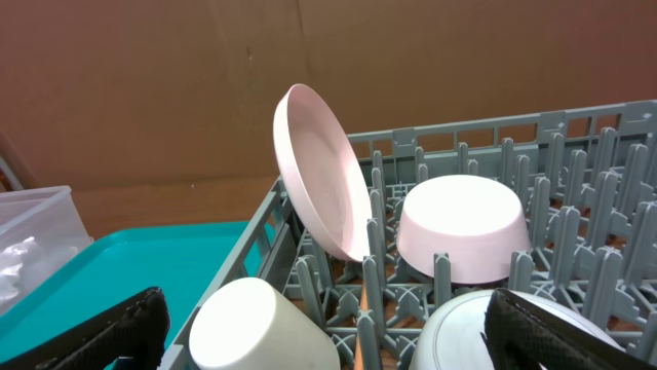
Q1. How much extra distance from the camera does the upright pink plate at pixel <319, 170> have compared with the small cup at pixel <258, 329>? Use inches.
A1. About 7.0 inches.

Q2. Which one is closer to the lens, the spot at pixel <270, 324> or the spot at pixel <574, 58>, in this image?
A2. the spot at pixel <270, 324>

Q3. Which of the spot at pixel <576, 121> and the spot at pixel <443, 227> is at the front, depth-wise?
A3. Should be the spot at pixel <443, 227>.

